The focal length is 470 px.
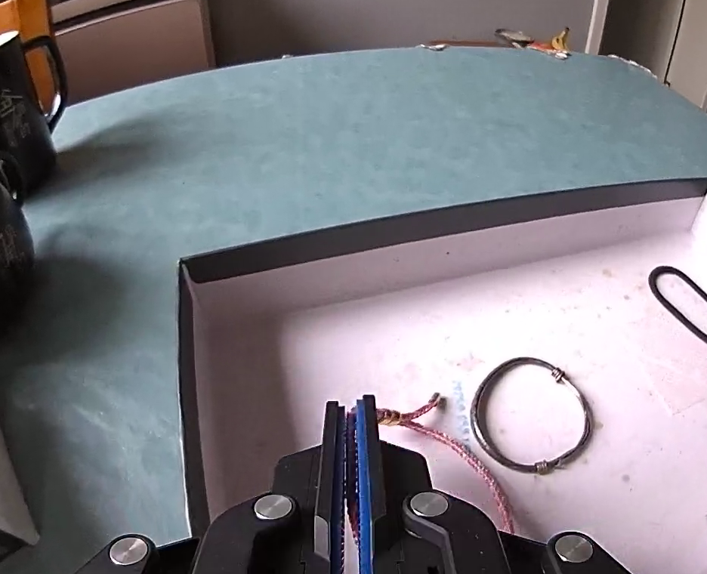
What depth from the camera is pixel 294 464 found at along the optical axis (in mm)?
96

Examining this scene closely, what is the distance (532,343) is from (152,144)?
28.9 centimetres

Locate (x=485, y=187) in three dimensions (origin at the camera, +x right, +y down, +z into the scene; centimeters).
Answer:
(7.8, -5.9, 26.4)

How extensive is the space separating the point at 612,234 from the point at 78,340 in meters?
0.269

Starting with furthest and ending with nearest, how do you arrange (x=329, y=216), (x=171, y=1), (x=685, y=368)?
(x=171, y=1), (x=329, y=216), (x=685, y=368)

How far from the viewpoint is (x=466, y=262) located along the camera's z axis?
0.660ft

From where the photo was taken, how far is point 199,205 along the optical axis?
255 mm

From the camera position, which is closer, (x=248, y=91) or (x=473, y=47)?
(x=248, y=91)

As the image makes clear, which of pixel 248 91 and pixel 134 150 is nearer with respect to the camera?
pixel 134 150

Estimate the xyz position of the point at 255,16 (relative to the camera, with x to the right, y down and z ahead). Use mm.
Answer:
(-268, -750, 1111)

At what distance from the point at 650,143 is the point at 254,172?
0.322 m

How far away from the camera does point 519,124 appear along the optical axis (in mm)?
328

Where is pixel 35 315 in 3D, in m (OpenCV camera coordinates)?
(-0.161, 0.013, 0.196)

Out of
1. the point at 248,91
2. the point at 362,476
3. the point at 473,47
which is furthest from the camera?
the point at 473,47

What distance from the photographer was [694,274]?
0.689 feet

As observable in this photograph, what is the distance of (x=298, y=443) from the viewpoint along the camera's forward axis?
0.153 meters

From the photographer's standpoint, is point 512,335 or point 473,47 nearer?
point 512,335

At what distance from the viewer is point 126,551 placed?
0.204 ft

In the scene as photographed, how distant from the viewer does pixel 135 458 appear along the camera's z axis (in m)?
0.148

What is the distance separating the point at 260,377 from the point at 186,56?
0.893 meters

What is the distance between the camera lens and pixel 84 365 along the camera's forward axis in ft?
0.579

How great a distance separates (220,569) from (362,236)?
135mm

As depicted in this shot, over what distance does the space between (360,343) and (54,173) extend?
0.280m
